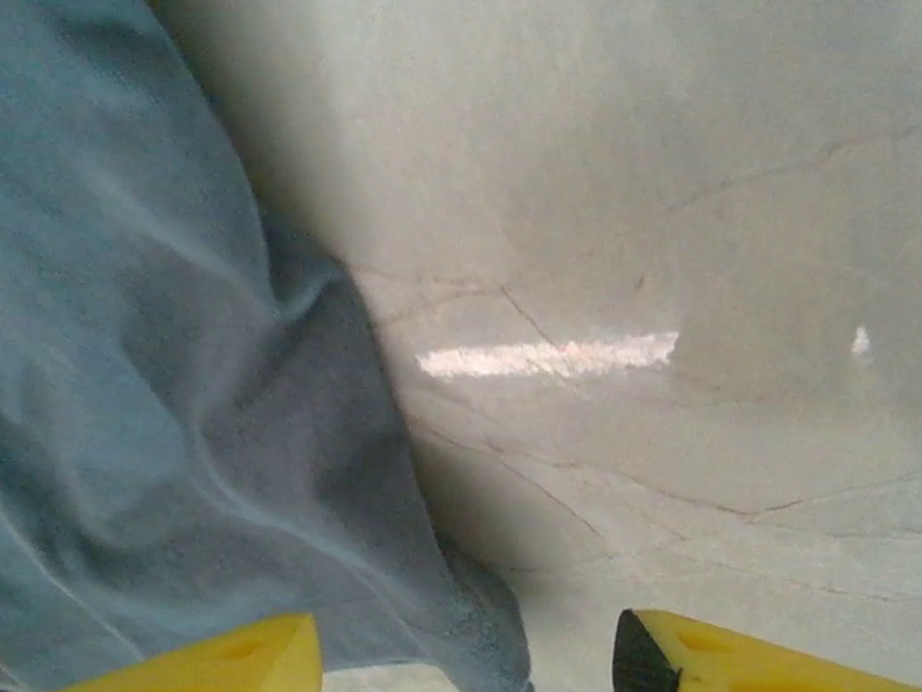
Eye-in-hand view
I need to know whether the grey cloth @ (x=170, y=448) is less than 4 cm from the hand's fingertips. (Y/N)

N

